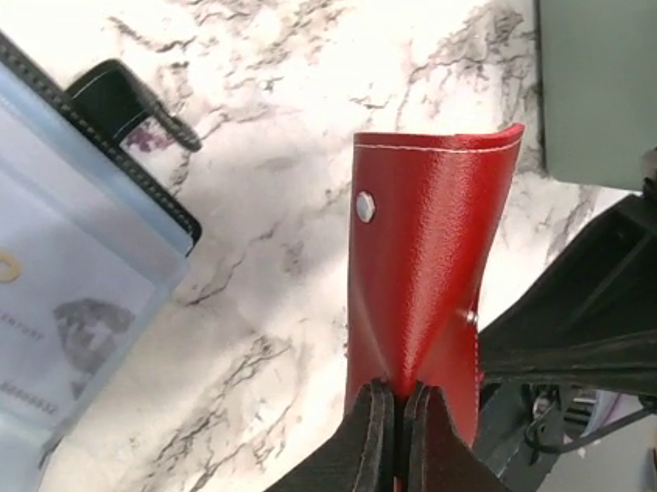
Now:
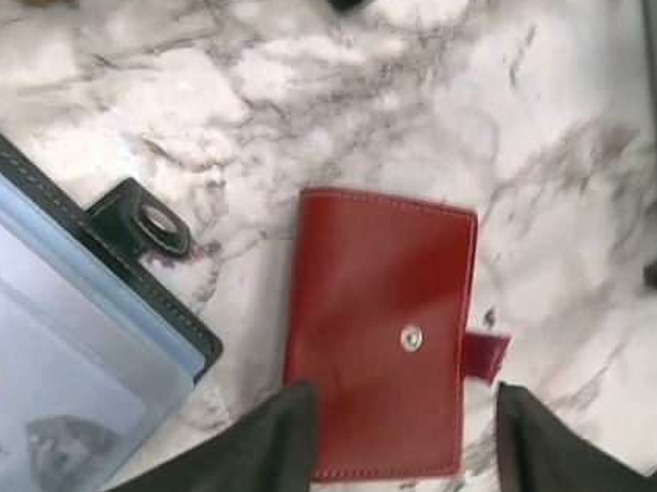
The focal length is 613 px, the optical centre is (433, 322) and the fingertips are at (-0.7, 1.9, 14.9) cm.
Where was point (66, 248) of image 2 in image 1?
[63, 134]
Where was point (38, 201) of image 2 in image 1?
[28, 84]
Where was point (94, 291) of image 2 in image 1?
[95, 178]
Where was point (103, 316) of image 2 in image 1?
[107, 202]
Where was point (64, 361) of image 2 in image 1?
[80, 248]
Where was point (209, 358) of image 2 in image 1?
[194, 239]
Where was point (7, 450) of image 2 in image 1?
[40, 334]
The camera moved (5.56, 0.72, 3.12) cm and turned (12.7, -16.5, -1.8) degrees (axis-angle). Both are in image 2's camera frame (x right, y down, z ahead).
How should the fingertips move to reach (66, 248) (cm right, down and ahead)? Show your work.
Match in image 1: (63, 134)
Lens distortion: small
With the camera's turn undone = (63, 134) rotated by (-12.7, 16.5, 1.8) degrees = (286, 282)
Disparity in x = 286 - 66 = 220 px
Pixels from centre = 286 - 433 = -147 px
Depth = (focal length * move right - pixels from centre * move ahead) / disparity = (613 * 5.56 - (-147) * 3.12) / 220 = (3408.28 - (-458.64)) / 220 = 3866.92 / 220 = 17.6 cm
Right of the camera ~ -10.7 cm
Down from the camera ~ -2.1 cm
From the fingertips = (right, down, depth) - fingertips = (-10.7, -2.1, 17.6) - (-0.7, 1.9, 14.9) = (-10.0, -4.0, 2.7) cm
If I closed now, would that point be between the fingertips? no
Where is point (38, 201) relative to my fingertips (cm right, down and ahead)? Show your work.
Match in image 1: (28, 84)
Lens distortion: small
With the camera's turn undone = (28, 84) rotated by (-12.7, 16.5, 1.8) degrees = (265, 242)
Disparity in x = 265 - 38 = 227 px
Pixels from centre = 265 - 433 = -168 px
Depth = (focal length * move right - pixels from centre * move ahead) / disparity = (613 * 5.56 - (-168) * 3.12) / 227 = (3408.28 - (-524.16)) / 227 = 3932.44 / 227 = 17.3 cm
Right of the camera ~ -11.3 cm
Down from the camera ~ -3.4 cm
From the fingertips = (right, down, depth) - fingertips = (-11.3, -3.4, 17.3) - (-0.7, 1.9, 14.9) = (-10.6, -5.3, 2.4) cm
If I closed now, would that point be between the fingertips? no
